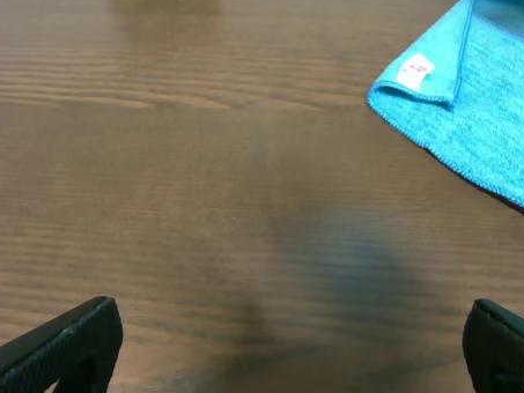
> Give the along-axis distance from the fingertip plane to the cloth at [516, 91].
9.8 inches
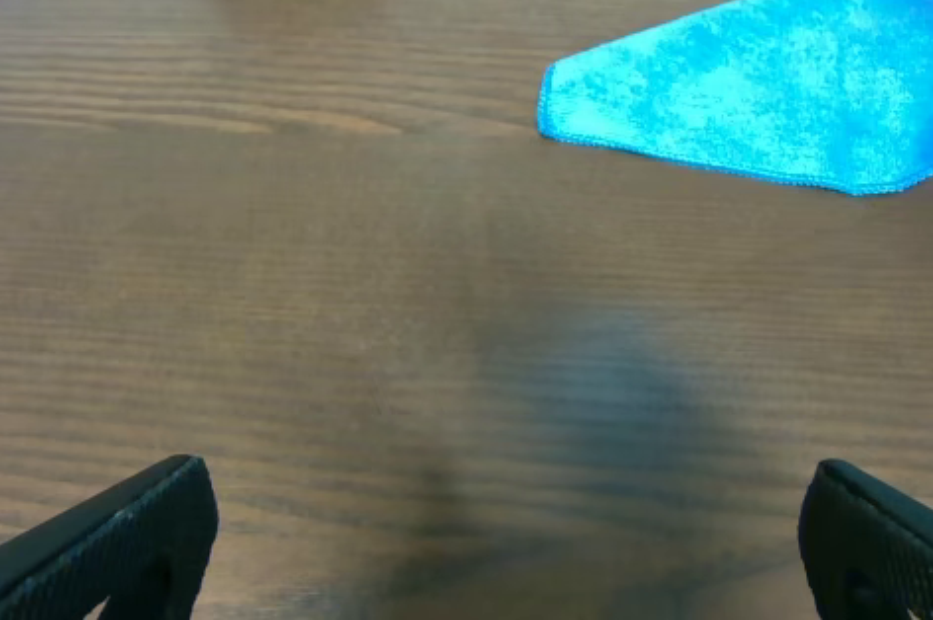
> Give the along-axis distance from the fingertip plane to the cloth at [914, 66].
10.0 inches
